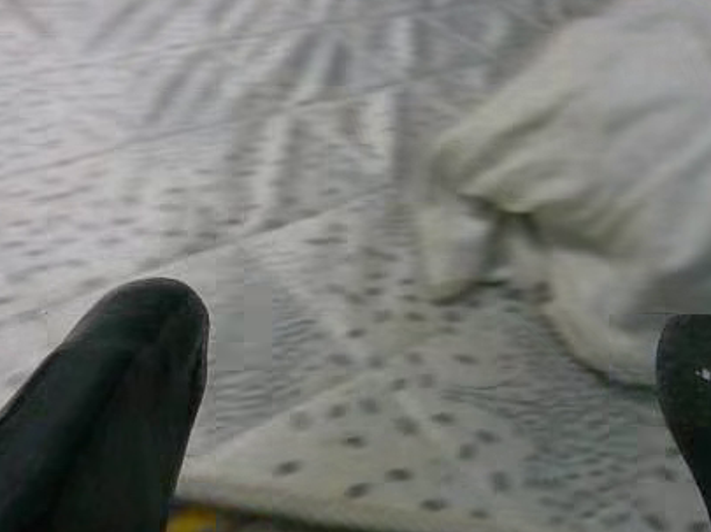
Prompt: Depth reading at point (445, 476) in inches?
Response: 10.4

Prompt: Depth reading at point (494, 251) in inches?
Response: 13.3

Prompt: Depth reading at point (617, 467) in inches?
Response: 10.8

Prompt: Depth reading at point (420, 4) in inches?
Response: 24.3

